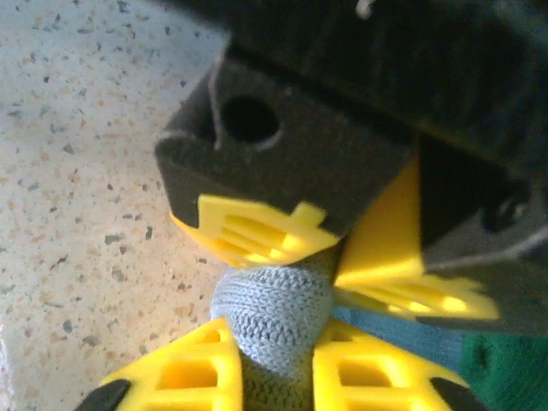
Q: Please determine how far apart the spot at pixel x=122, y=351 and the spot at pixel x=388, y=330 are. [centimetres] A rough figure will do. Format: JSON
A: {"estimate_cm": 9}
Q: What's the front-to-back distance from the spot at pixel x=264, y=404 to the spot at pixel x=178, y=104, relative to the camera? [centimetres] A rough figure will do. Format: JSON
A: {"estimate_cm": 6}
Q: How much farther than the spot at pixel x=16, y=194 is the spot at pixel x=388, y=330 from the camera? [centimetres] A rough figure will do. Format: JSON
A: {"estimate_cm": 2}
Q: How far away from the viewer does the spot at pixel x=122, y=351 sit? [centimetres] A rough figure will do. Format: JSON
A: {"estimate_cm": 10}
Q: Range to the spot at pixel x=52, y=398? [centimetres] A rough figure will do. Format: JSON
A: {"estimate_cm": 9}
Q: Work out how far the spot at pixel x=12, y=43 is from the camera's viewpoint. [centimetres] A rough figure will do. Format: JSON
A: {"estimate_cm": 12}
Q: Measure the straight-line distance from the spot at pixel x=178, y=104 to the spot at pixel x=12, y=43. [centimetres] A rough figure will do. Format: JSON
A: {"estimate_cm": 6}
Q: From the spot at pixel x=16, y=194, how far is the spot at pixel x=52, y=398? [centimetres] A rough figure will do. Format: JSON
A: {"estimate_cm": 6}
